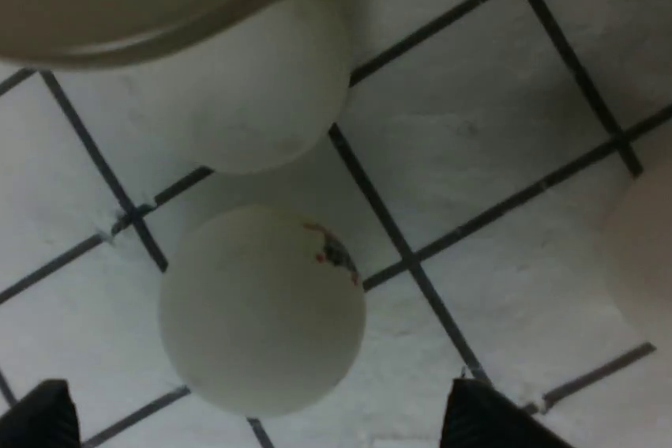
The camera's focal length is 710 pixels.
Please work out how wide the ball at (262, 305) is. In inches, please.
1.4 in
